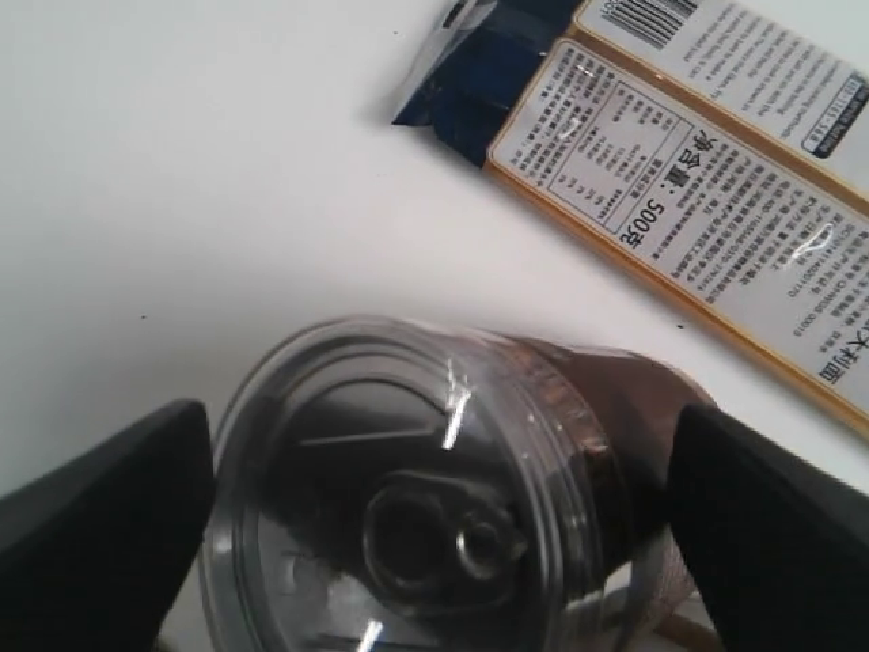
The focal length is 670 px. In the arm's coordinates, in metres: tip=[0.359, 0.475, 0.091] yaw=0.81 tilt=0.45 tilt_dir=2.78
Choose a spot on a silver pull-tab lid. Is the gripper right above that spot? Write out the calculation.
Silver pull-tab lid: at (409, 531)
Going straight down, the gripper lands at: (442, 487)
Offset right in the picture ≈ -0.003 m
Offset up in the picture ≈ -0.003 m
Picture right, in the arm's axes = (cos(yaw), sin(yaw)) = (cos(0.81), sin(0.81)) = (0.689, 0.724)
Picture up, in the arm's axes = (-sin(yaw), cos(yaw)) = (-0.724, 0.689)
Move = offset right × picture right + offset up × picture up = -0.003 × (0.689, 0.724) + (-0.003) × (-0.724, 0.689) = (0.000, -0.004) m
New position = tip + move = (0.359, 0.475) + (0.000, -0.004) = (0.359, 0.471) m
Length of the move = √(0.000² + (-0.004)²) = 0.004 m
Lined up (within 0.02 m)? 0.004 < 0.02, so yes
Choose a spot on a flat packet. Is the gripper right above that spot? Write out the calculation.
Flat packet: at (679, 178)
Going straight down, the gripper lands at: (442, 487)
Offset right in the picture ≈ 0.057 m
Offset up in the picture ≈ 0.076 m
Picture right, in the arm's axes = (cos(yaw), sin(yaw)) = (cos(0.81), sin(0.81)) = (0.689, 0.724)
Picture up, in the arm's axes = (-sin(yaw), cos(yaw)) = (-0.724, 0.689)
Move = offset right × picture right + offset up × picture up = 0.057 × (0.689, 0.724) + 0.076 × (-0.724, 0.689) = (-0.016, 0.094) m
New position = tip + move = (0.359, 0.475) + (-0.016, 0.094) = (0.343, 0.569) m
Length of the move = √((-0.016)² + 0.094²) = 0.095 m
Lined up (within 0.02 m)? 0.095 ≥ 0.02, so no
